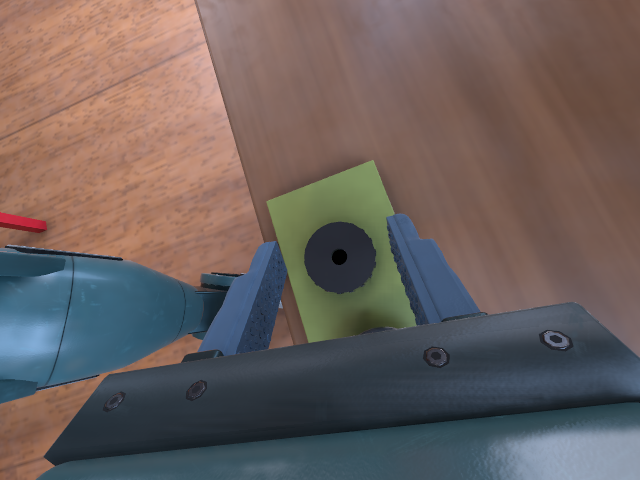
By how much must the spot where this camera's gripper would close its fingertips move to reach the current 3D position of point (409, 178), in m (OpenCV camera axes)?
(0.057, -0.047, 0.058)

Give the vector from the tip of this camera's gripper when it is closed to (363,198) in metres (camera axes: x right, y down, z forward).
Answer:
(0.022, -0.030, 0.041)

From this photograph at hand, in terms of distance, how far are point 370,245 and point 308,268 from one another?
3.8 cm

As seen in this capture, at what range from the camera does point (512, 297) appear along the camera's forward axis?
18.6cm

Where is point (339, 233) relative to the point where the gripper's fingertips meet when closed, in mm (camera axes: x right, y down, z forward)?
(4, -6, 16)

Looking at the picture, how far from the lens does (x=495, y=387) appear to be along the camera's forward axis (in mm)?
47

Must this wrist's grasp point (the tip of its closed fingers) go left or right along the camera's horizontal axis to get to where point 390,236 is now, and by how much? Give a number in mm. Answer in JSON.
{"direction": "right", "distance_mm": 25}

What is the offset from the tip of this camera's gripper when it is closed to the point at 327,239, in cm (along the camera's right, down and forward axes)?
(-0.3, -0.3, 1.7)

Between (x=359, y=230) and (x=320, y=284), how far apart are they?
38 mm

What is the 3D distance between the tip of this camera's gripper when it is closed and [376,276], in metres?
0.05

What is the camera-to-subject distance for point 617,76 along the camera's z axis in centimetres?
19.5

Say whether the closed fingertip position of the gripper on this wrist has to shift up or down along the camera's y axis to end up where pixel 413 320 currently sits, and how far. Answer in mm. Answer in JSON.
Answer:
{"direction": "down", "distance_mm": 46}

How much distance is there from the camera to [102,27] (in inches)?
50.86

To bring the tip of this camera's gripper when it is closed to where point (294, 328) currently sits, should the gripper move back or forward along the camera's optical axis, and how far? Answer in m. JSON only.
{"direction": "forward", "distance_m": 0.056}

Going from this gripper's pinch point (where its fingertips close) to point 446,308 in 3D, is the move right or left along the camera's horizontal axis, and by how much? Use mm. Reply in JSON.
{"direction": "right", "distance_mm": 28}

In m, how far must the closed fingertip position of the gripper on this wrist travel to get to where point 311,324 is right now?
0.06

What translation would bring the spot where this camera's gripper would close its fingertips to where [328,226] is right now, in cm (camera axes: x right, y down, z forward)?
(-0.2, -1.1, 1.8)

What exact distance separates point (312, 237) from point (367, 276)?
1.53 inches

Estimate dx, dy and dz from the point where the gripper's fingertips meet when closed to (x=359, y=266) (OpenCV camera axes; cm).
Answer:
(1.5, 1.2, 1.1)

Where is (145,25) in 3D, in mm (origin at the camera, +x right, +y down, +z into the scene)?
(-749, -921, 1246)
